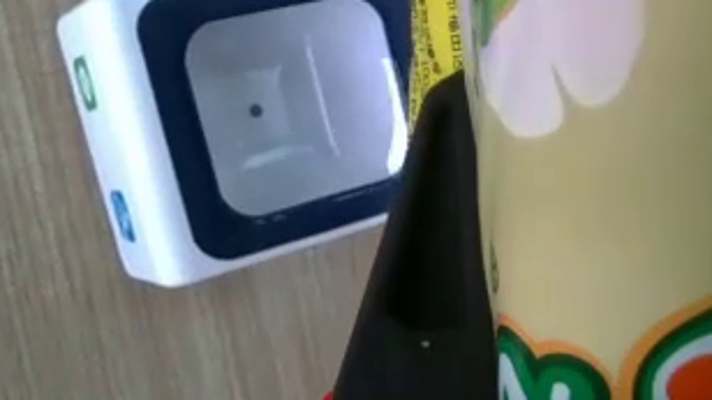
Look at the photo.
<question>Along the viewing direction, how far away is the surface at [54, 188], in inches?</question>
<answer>roughly 11.1 inches</answer>
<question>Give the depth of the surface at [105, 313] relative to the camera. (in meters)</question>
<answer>roughly 0.294 meters</answer>
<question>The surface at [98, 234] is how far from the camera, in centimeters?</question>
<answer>roughly 29.0 centimeters</answer>
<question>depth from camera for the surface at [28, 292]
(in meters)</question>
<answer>roughly 0.284 meters</answer>
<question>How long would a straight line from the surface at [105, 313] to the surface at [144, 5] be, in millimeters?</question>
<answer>roughly 118 millimeters</answer>
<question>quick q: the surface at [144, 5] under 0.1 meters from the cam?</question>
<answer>no</answer>
